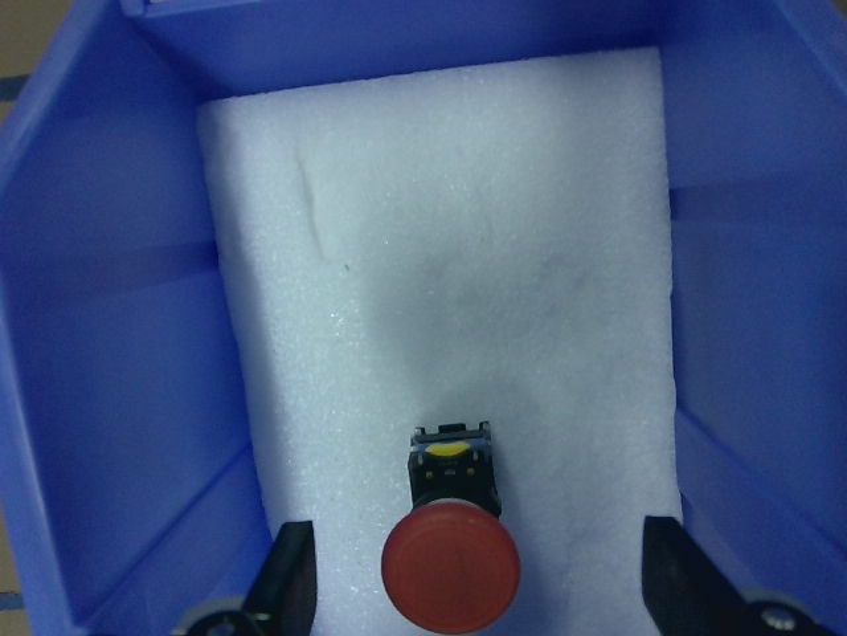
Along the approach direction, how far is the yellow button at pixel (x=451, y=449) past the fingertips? 4.5 cm
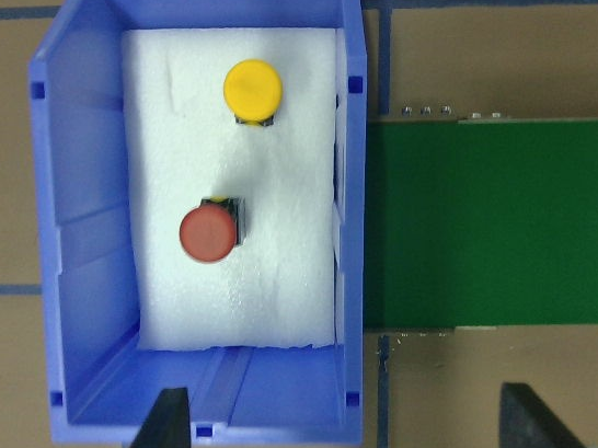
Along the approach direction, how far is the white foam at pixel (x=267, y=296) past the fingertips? 26.0 cm
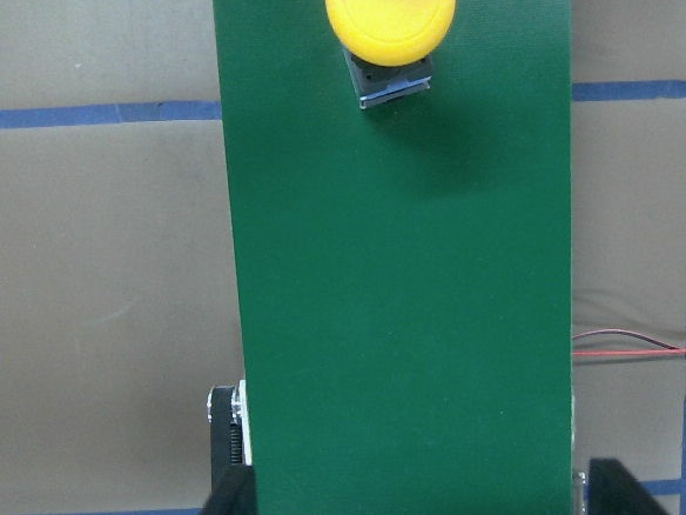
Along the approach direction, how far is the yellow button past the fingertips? 1.9 cm
